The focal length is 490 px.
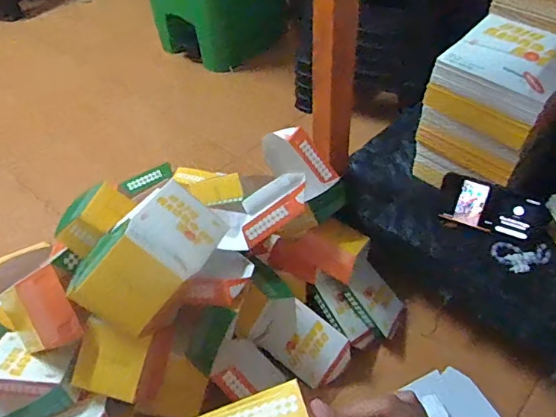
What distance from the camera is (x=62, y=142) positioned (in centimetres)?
131.2

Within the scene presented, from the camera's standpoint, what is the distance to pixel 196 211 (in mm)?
677

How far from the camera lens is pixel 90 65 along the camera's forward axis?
64.33 inches

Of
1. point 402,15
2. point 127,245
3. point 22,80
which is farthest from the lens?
point 22,80

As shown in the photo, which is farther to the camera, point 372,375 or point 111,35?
point 111,35

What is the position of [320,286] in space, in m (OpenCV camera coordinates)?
(0.069, 0.127, 0.791)

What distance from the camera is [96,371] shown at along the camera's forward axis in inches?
25.73

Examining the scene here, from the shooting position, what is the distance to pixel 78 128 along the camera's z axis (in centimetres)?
136.7

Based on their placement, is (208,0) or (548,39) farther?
(208,0)

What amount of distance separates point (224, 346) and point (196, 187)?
0.291 metres

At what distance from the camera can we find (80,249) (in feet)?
2.193

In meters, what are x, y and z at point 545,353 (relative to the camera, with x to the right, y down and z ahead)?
(0.402, 0.218, 0.707)

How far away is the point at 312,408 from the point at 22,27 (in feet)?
6.337

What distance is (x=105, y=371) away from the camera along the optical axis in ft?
2.135

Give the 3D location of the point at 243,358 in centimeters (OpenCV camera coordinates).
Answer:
(-5.3, 23.0, 75.2)

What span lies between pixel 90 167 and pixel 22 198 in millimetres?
162

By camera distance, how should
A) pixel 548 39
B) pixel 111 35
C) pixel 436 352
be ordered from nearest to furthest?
pixel 548 39, pixel 436 352, pixel 111 35

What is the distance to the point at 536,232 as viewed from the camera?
74.5 centimetres

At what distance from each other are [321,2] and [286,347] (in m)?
0.523

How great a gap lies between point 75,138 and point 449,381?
109.0 centimetres

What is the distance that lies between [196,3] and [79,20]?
2.332 feet

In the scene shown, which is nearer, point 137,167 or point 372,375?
point 372,375

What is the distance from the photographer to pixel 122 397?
64.8 cm
